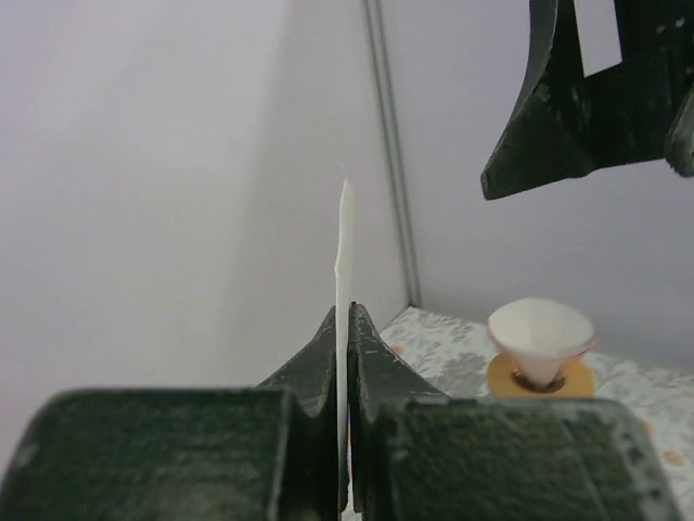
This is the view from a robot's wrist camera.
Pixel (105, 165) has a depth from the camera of 0.471 m.
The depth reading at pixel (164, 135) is 0.517 m.
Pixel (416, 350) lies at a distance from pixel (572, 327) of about 0.390 m.
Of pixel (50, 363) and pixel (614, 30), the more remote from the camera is pixel (614, 30).
